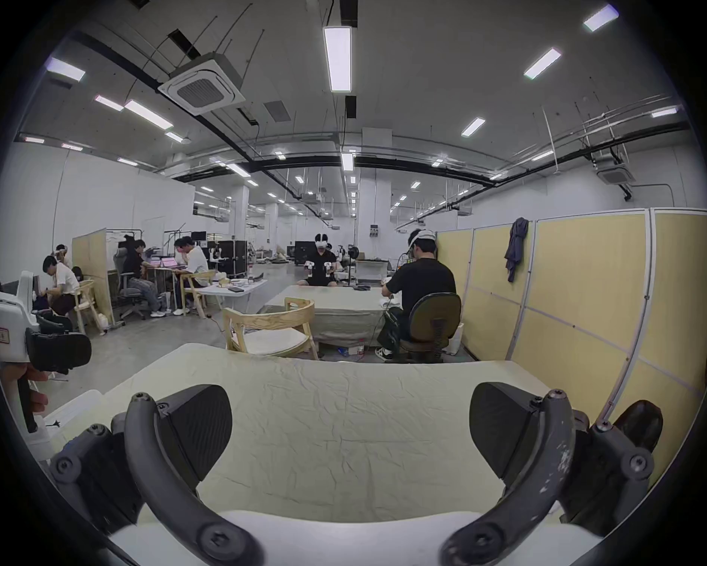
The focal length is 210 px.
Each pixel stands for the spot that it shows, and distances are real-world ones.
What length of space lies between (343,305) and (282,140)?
6.198 metres

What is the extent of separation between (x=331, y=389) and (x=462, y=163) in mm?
8059

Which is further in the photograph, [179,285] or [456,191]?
[456,191]

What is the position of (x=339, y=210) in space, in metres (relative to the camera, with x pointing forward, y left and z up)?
(8.089, 0.540, 2.841)

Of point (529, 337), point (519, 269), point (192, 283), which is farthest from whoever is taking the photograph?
point (192, 283)

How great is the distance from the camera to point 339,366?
1006 millimetres

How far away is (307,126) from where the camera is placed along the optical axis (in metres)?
5.713

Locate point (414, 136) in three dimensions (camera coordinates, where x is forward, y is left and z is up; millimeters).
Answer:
(6200, -2175, 5180)

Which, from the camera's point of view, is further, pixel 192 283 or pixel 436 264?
pixel 192 283

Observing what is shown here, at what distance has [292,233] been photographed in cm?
842.2

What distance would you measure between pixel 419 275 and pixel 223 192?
9.139 meters

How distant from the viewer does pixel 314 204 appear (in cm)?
810.4

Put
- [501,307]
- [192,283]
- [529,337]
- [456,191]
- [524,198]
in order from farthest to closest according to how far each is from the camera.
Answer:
[456,191], [524,198], [192,283], [501,307], [529,337]

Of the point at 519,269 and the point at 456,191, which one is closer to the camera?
the point at 519,269

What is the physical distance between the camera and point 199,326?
2385 mm

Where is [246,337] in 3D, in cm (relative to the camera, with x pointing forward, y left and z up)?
(131.7, 73.5, -37.2)

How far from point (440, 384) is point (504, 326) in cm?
112.5

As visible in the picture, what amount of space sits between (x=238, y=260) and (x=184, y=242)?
12.867 feet

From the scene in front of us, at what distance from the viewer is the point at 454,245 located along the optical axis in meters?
2.655

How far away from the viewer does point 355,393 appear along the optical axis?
0.798 metres

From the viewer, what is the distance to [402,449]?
504 millimetres

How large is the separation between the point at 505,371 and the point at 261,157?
7.525 meters

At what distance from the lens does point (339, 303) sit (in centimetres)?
221.2
